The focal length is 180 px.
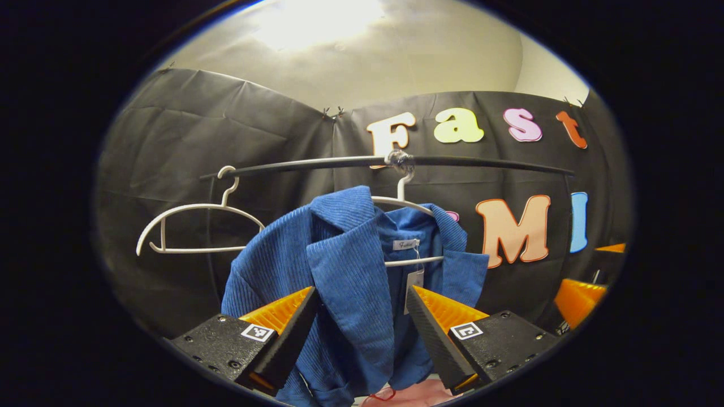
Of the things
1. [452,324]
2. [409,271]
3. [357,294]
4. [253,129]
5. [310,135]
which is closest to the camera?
[452,324]

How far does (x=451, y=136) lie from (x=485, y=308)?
828 mm

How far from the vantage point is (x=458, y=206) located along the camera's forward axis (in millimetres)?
604

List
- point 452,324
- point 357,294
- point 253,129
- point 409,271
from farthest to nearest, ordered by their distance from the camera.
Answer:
point 253,129 > point 409,271 > point 357,294 > point 452,324

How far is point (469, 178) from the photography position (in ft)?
1.949

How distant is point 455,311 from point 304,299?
0.348 feet

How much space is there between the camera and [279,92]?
28.70 inches

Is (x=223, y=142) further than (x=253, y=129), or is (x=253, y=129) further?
(x=253, y=129)

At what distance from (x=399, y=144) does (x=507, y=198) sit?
21.28 inches

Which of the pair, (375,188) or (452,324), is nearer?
(452,324)

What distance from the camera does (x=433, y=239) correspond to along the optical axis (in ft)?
0.953

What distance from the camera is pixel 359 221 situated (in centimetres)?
16.3

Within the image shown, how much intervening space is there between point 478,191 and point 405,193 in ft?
0.972

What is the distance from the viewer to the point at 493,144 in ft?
1.811

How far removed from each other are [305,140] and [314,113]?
0.872 ft

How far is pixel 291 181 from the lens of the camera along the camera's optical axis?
78.3cm

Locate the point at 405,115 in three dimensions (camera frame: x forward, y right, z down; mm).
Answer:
(795, 220, -528)

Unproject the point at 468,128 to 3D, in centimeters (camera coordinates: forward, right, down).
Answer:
(61.6, 45.8, -38.4)

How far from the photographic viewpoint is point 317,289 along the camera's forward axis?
0.449 feet

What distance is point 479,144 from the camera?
587 millimetres

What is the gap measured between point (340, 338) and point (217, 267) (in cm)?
55.9

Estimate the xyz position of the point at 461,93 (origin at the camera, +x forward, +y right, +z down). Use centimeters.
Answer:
(64.7, 50.6, -65.4)

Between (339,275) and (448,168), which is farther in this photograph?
(448,168)
